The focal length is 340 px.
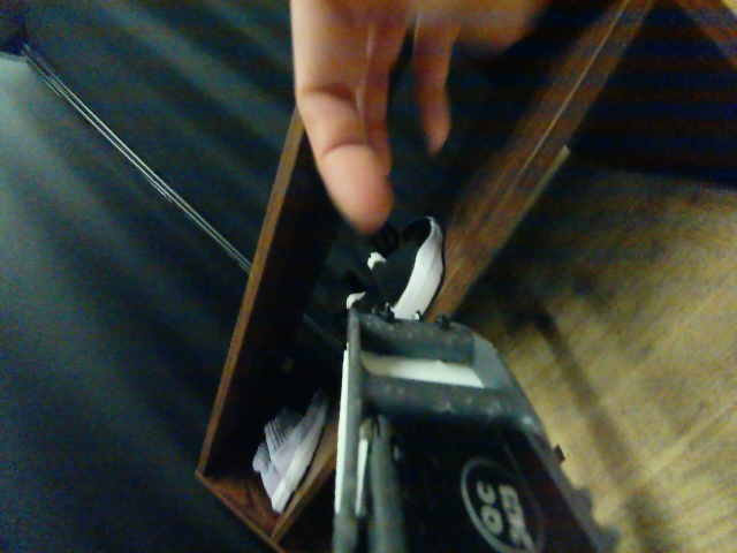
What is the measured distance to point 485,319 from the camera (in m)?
0.380

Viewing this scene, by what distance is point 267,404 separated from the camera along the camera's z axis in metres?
0.358

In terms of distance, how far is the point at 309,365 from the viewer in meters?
0.421

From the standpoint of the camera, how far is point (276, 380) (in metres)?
0.390
